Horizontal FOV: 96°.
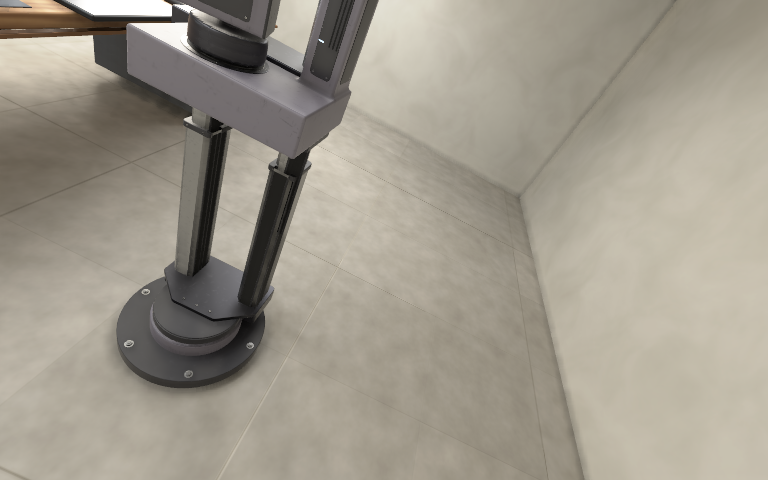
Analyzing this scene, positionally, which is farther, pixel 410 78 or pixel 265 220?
pixel 410 78

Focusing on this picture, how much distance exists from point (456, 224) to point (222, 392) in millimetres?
2078

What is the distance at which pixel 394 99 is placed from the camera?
3637 millimetres

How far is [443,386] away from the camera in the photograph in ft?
5.134

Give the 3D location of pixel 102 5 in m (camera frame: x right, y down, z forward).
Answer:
(-0.995, -0.829, 1.218)

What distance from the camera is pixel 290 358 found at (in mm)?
1362

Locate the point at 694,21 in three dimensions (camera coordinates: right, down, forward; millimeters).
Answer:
(2152, -1514, 2387)

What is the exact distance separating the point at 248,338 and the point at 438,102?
3.072 meters

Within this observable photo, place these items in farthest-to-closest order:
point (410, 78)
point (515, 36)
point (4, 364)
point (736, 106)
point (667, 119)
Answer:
point (410, 78) > point (515, 36) > point (667, 119) > point (736, 106) > point (4, 364)

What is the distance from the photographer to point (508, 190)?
3.876 metres

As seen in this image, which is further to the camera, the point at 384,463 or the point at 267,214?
the point at 384,463

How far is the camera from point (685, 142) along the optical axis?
6.288ft

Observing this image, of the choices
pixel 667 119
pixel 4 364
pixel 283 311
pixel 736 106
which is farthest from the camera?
pixel 667 119

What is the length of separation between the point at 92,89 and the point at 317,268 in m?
1.831

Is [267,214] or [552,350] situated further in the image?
[552,350]

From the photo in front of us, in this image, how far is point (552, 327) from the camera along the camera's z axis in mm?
2226

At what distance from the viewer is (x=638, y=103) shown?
2.549 meters

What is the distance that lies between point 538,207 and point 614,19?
1.661 meters

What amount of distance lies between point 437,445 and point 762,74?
7.528 feet

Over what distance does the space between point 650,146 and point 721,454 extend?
1.777 m

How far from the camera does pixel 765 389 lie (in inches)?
42.72

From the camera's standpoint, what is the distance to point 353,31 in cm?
67.1

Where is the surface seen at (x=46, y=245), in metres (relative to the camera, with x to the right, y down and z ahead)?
(-1.267, 0.021, 1.293)
